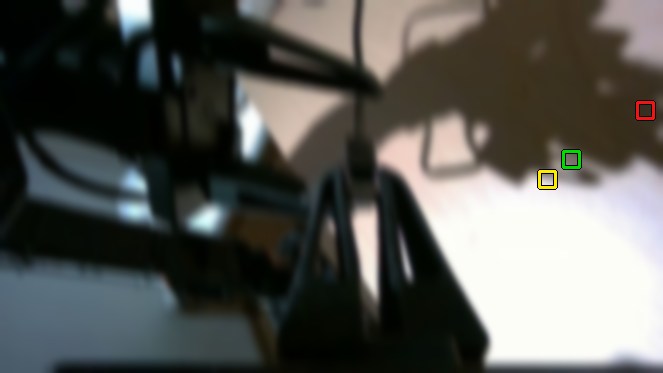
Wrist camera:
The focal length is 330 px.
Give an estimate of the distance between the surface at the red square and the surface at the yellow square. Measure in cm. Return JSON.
{"answer_cm": 6.9}
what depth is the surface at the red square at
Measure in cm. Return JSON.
{"answer_cm": 21.4}
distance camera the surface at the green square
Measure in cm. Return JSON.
{"answer_cm": 23.7}
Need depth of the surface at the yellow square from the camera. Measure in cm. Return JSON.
{"answer_cm": 24.6}
